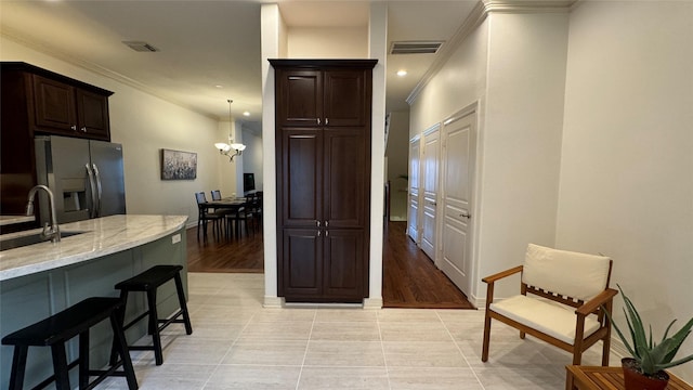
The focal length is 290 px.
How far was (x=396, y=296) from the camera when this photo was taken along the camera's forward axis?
328cm

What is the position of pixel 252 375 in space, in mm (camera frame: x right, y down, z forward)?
(-650, 1252, 2008)

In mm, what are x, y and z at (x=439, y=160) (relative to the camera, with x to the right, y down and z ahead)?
(1345, -496, 4203)

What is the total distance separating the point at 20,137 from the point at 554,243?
5.67m

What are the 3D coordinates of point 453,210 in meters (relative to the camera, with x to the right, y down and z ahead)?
(1.35, 0.20, 3.66)

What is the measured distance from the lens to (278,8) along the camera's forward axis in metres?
2.90

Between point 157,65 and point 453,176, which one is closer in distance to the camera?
point 453,176

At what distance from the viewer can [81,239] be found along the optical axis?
192cm

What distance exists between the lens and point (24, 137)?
122 inches

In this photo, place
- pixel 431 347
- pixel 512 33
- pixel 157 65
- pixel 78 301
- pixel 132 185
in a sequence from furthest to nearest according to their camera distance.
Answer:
pixel 132 185 → pixel 157 65 → pixel 512 33 → pixel 431 347 → pixel 78 301

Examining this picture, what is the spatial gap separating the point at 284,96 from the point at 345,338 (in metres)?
2.28

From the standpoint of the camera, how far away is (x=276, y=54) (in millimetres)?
2883

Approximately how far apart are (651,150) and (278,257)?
10.2 ft

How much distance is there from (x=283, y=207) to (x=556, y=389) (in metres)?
2.52

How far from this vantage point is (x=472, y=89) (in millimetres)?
3100

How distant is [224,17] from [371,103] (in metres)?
1.90

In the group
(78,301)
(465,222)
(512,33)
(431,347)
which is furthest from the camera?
(465,222)

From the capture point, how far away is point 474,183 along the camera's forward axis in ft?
9.88

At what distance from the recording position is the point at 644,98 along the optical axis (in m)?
2.03

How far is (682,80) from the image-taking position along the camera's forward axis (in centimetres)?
181

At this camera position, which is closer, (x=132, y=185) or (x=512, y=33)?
(x=512, y=33)

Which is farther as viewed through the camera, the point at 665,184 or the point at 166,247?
the point at 166,247

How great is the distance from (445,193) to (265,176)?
2.40 m
